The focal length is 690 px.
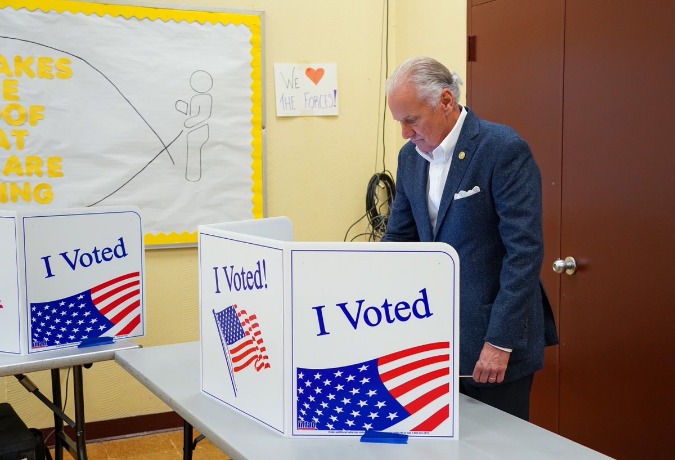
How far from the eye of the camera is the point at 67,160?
10.1ft

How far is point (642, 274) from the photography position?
6.95ft

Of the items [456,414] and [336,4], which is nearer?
[456,414]

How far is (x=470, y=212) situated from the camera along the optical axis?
1.63 metres

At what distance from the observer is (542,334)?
1668 mm

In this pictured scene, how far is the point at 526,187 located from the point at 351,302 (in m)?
0.55

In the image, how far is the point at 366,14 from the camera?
362cm

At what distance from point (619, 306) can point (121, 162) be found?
7.19 feet

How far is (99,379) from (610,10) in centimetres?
264

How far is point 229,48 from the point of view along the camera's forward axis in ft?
10.9

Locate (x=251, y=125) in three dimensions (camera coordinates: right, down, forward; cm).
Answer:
(-42, -52, 342)

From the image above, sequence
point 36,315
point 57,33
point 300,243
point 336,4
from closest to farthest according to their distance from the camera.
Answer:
point 300,243, point 36,315, point 57,33, point 336,4

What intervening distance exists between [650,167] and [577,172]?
306 mm

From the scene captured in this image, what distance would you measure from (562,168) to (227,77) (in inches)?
66.6

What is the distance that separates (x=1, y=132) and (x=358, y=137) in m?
1.70

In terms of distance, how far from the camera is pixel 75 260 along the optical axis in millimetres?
2010

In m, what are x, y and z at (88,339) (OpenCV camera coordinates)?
(-0.74, 0.32, 2.06)

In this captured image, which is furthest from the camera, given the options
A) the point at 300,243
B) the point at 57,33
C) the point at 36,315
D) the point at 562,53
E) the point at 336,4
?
the point at 336,4

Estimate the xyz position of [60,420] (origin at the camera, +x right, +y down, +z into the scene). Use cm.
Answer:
(-88, 61, 221)

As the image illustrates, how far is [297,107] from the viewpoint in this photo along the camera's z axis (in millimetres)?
3500

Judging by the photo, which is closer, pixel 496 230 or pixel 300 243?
pixel 300 243

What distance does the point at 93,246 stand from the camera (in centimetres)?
204

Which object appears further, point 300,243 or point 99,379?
point 99,379
